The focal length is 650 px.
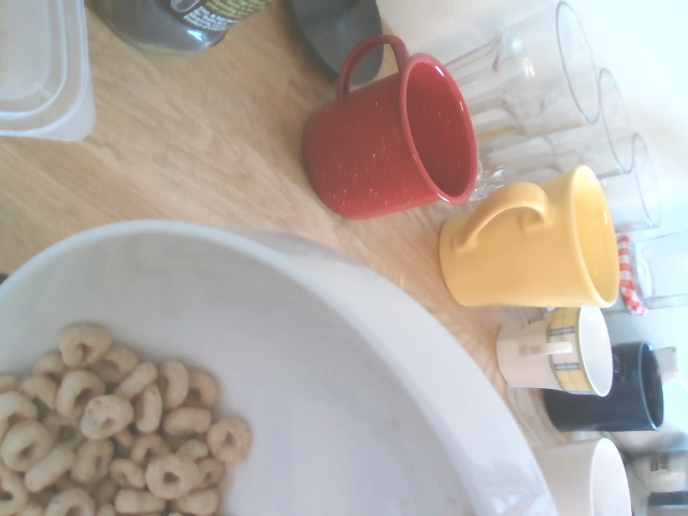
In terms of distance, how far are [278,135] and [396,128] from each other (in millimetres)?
73

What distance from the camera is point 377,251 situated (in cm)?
44.2

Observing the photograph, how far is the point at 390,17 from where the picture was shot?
507mm

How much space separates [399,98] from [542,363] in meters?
0.282

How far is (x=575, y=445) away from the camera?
48.8cm

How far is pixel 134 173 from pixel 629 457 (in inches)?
25.60

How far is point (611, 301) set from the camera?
46.6 cm

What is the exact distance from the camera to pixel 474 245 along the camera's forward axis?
0.484 m

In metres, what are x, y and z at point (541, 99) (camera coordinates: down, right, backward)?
(-0.101, 0.129, -0.432)

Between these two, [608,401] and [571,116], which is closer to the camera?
[571,116]

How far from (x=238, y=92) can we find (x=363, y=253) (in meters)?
0.132

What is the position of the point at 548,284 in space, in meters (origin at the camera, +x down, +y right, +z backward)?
(0.022, 0.140, -0.452)

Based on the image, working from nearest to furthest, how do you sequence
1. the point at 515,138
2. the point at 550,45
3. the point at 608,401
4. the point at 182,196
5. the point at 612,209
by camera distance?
the point at 182,196 → the point at 550,45 → the point at 515,138 → the point at 612,209 → the point at 608,401

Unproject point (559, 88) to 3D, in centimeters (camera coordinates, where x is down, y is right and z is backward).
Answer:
(-10.6, 13.8, -42.3)

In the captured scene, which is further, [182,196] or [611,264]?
[611,264]

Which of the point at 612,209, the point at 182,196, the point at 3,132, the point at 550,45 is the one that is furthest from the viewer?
the point at 612,209

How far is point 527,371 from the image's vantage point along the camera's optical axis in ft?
1.783

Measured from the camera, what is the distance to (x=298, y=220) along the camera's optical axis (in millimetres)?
379

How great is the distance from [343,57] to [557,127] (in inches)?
5.98

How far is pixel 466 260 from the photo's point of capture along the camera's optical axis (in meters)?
0.493

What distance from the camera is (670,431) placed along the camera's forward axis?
27.29 inches

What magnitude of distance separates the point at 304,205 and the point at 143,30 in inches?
5.36
